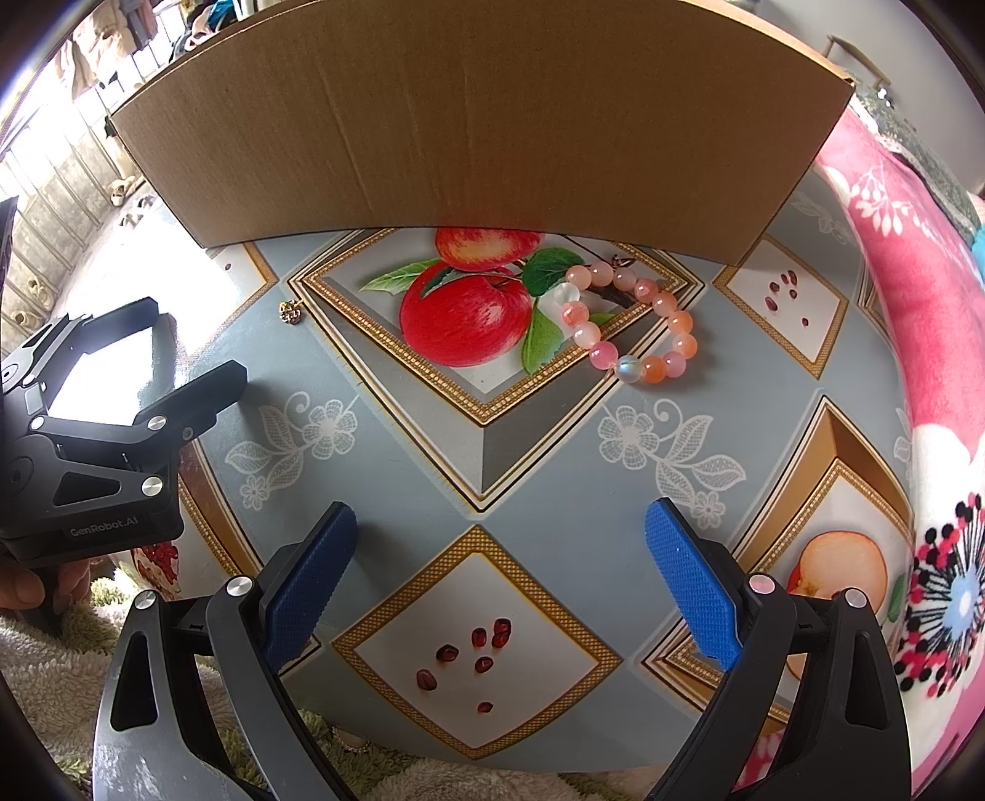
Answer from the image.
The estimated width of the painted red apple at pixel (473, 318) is 0.050 m.
